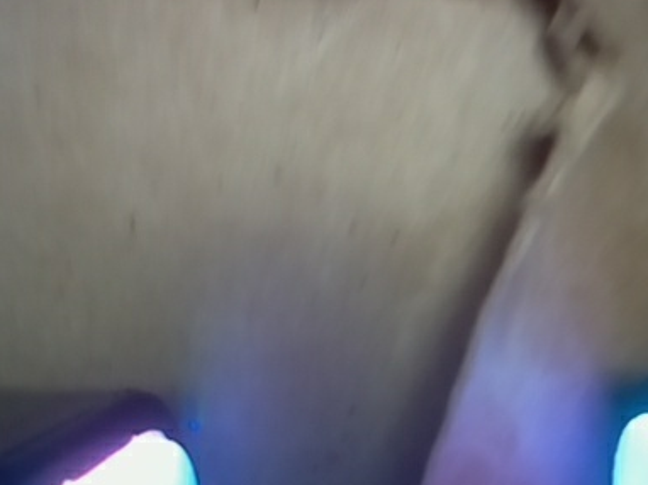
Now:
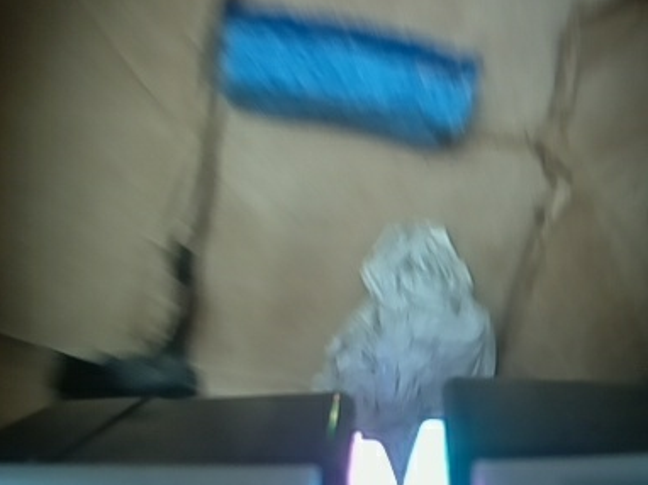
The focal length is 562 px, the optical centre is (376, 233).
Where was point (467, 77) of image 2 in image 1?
out of view
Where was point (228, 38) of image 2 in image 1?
out of view
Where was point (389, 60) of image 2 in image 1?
out of view
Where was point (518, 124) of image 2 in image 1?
out of view
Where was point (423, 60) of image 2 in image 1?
out of view
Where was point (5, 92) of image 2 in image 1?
out of view
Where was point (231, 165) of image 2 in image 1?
out of view
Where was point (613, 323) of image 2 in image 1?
out of view
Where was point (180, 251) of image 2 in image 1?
out of view
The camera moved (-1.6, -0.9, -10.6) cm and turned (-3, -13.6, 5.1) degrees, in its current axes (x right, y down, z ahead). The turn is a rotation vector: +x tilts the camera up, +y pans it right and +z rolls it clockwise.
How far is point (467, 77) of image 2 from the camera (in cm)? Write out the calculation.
Same point in image 1: out of view, so can't triangulate
Depth by eye ≈ 13.7 cm
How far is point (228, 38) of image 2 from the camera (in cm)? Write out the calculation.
Same point in image 1: out of view, so can't triangulate
Depth by eye ≈ 14.1 cm
